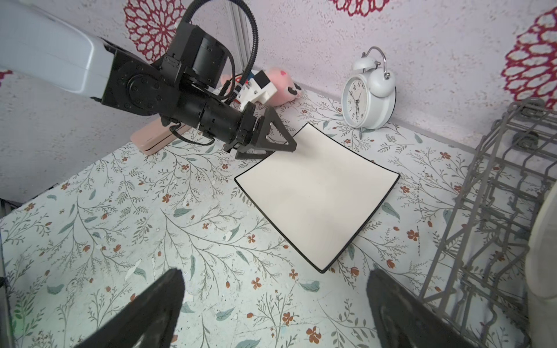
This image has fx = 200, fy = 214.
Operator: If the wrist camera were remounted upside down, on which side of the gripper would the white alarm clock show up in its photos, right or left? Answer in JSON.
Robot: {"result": "left"}
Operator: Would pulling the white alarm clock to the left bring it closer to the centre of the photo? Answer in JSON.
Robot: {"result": "yes"}
